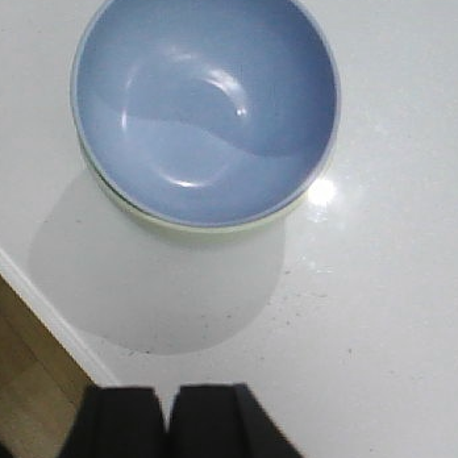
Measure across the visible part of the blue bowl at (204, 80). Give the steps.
Real span ≈ 13.4 cm
Edge pixels: (71, 96), (337, 96)
Span in pixels = 337 - 71 = 266 px
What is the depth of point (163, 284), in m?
0.363
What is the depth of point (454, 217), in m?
0.379
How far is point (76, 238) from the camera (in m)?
0.374
